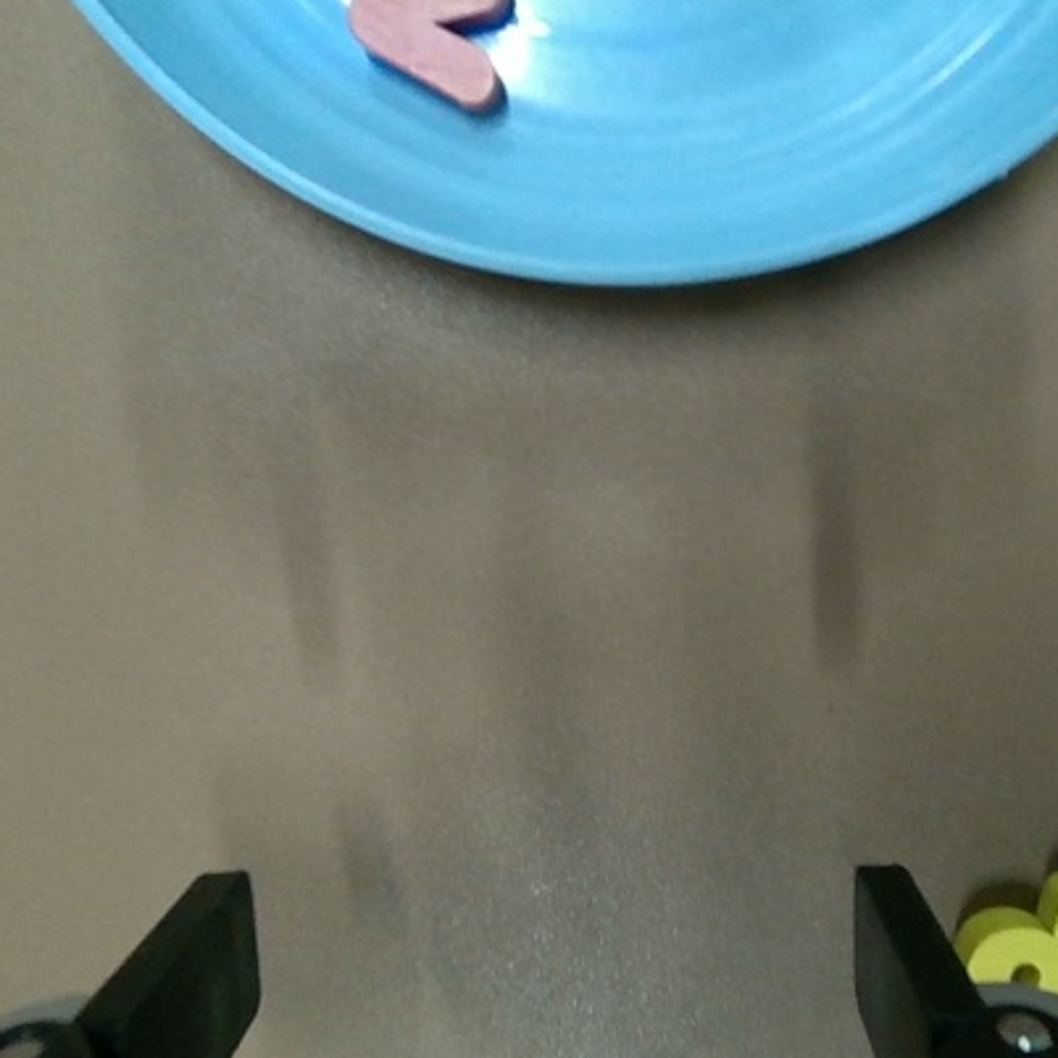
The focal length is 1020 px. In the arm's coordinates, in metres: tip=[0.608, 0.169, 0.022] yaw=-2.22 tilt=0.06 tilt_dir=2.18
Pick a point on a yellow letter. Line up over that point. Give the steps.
Yellow letter: pixel (1035, 938)
Where the gripper would land: (567, 803)
Offset right in the picture ≈ 0.087 m
Offset up in the picture ≈ -0.026 m
Picture right, in the arm's axes = (cos(yaw), sin(yaw)) = (cos(-2.22), sin(-2.22)) = (-0.605, -0.797)
Picture up, in the arm's axes = (-sin(yaw), cos(yaw)) = (0.797, -0.605)
Move = offset right · picture right + offset up · picture up = 0.087 · (-0.605, -0.797) + (-0.026) · (0.797, -0.605) = (-0.073, -0.054) m
New position = tip + move = (0.608, 0.169) + (-0.073, -0.054) = (0.535, 0.115) m
Distance to move = √((-0.073)² + (-0.054)²) = 0.091 m
Lined up before moving (within 0.02 m)? 0.091 ≥ 0.02, so no
